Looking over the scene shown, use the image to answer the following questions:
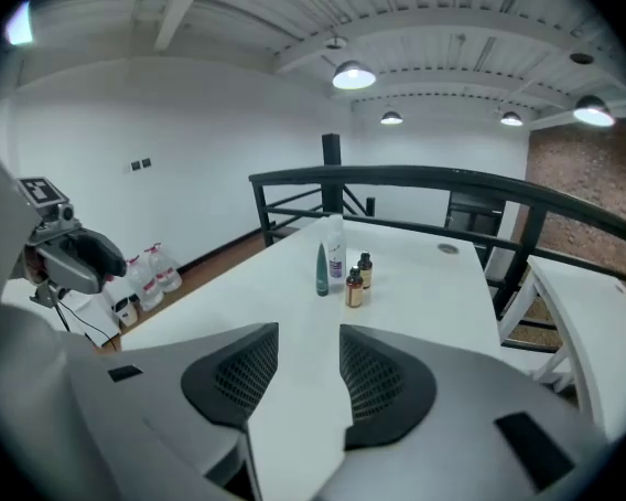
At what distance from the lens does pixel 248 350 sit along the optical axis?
73mm

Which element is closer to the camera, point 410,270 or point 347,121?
point 410,270

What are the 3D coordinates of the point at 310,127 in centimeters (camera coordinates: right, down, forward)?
(-5.8, -257.7, 298.2)

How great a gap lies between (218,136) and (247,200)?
3.305 feet

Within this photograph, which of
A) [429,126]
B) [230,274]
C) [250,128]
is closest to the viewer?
[230,274]

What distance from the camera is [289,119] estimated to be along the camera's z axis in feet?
8.298

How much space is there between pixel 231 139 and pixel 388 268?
100.60 inches

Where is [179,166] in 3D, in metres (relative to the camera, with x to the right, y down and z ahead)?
(-1.583, -0.977, 1.501)

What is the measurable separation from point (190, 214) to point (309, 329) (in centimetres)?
224.3

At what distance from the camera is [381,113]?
3950 mm

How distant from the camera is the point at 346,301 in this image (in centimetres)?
29.6

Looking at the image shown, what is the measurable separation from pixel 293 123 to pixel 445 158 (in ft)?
14.095

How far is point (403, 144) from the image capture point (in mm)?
4074

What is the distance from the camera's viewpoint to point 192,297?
1.128 ft

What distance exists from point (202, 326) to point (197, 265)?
220.8 cm

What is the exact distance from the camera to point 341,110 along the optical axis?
367.1 cm

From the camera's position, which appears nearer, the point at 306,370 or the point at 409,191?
the point at 306,370

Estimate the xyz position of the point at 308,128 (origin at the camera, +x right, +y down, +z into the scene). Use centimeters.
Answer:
(-10.3, -251.9, 295.0)

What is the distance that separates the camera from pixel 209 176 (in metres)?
1.845

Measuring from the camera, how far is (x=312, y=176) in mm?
749

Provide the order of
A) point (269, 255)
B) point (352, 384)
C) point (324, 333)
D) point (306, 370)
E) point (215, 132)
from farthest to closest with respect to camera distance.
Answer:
point (215, 132), point (269, 255), point (324, 333), point (306, 370), point (352, 384)

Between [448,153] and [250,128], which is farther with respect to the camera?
[448,153]

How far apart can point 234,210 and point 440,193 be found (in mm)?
5430
